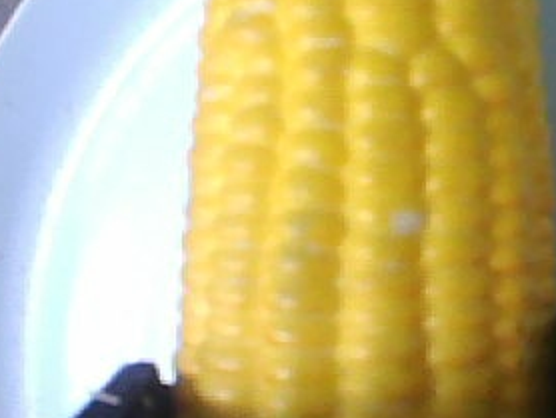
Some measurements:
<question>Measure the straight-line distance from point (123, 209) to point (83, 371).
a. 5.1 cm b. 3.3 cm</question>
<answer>b</answer>
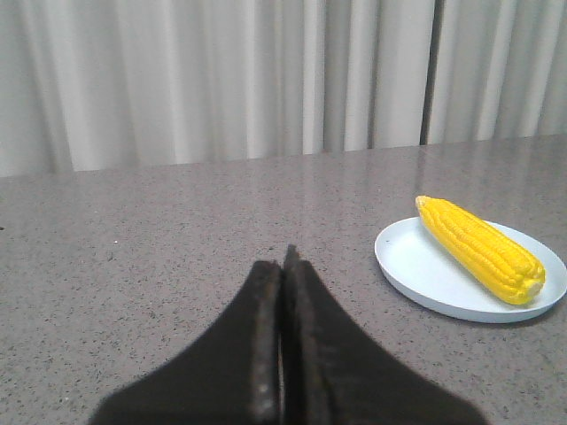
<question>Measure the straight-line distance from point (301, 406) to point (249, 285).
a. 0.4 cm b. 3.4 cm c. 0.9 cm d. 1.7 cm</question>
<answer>b</answer>
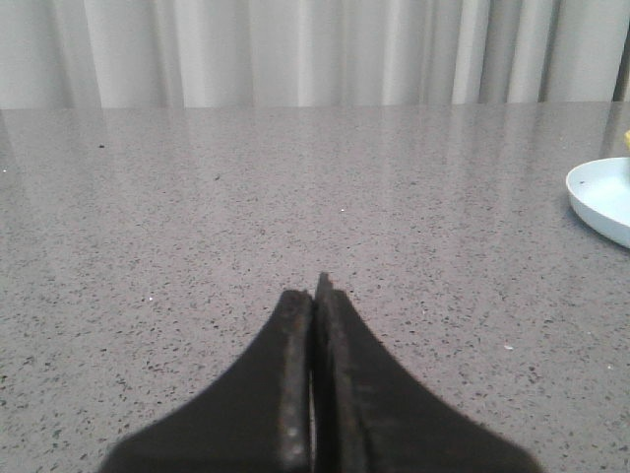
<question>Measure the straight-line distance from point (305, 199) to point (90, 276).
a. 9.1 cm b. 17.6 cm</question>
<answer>b</answer>
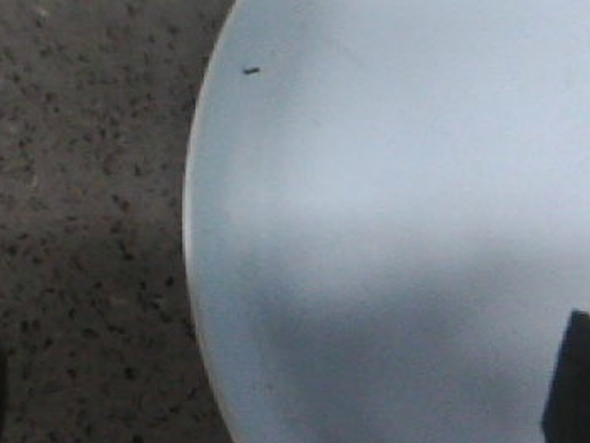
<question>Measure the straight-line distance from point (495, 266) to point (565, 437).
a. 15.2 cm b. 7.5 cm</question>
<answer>b</answer>
